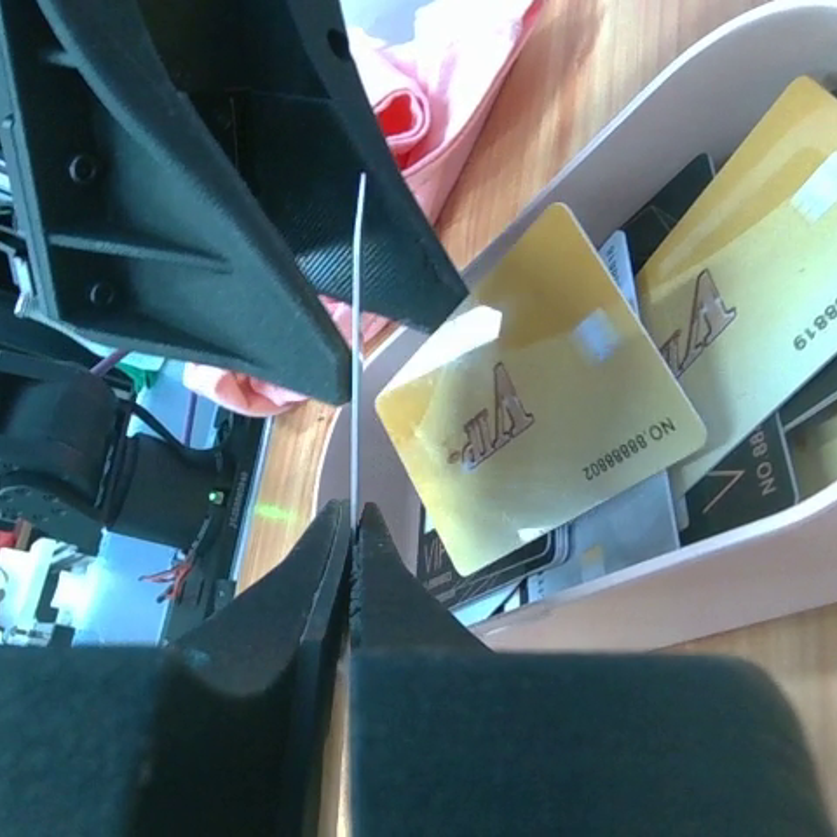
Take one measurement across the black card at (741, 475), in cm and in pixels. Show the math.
Actual span ≈ 2.0 cm
Opposite edges: (685, 497), (790, 458)
Apparent span = √((790 - 685)² + (497 - 458)²) = 112 px
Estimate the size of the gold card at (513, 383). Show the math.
Actual span ≈ 5.5 cm
Opposite edges: (466, 302), (587, 510)
Apparent span = √((587 - 466)² + (510 - 302)²) = 241 px
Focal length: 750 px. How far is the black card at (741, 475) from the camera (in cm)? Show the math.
Depth = focal length × actual span / apparent span = 750 × 2.0 / 112 = 13.4 cm
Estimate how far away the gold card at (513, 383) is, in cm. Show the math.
Depth = focal length × actual span / apparent span = 750 × 5.5 / 241 = 17.1 cm
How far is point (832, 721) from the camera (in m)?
0.128
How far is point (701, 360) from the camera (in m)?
0.144
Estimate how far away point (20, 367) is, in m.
0.414
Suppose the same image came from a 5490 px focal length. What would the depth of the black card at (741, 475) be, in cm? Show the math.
Depth = focal length × actual span / apparent span = 5490 × 2.0 / 112 = 98.0 cm
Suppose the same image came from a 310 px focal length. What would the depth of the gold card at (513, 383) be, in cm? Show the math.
Depth = focal length × actual span / apparent span = 310 × 5.5 / 241 = 7.1 cm
